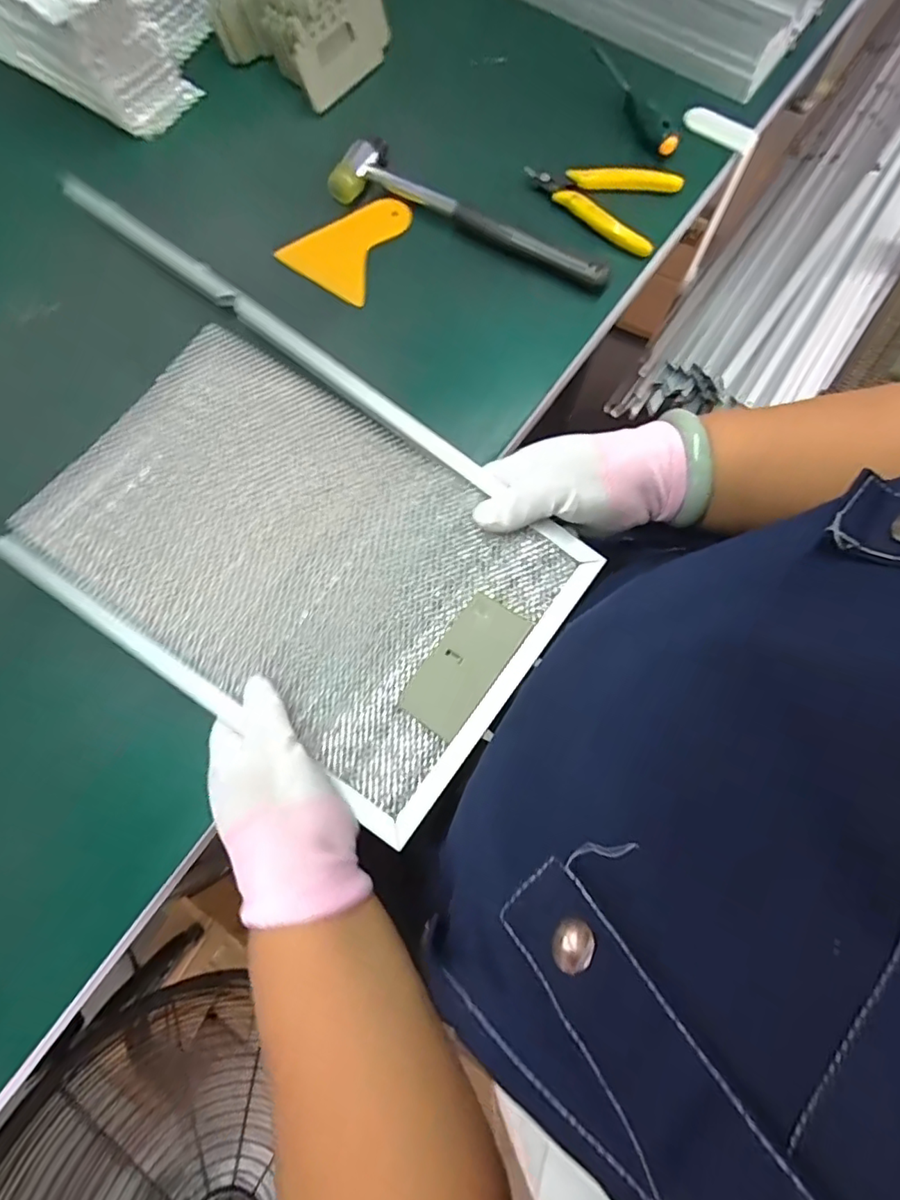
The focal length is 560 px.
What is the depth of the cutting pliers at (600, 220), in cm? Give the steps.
Edges: (524, 170), (684, 180)
Actual size across the view ≈ 13.1 cm
Apparent size = √((684 - 524)² + (180 - 170)²) = 160 px
Distance from the camera = focal length · actual size / apparent size = 560 · 13.1 / 160 = 45.9 cm
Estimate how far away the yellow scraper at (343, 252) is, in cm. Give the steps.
Edges: (398, 200), (339, 300)
Actual size across the view ≈ 9.5 cm
Apparent size = √((398 - 339)² + (300 - 200)²) = 116 px
Distance from the camera = focal length · actual size / apparent size = 560 · 9.5 / 116 = 45.9 cm
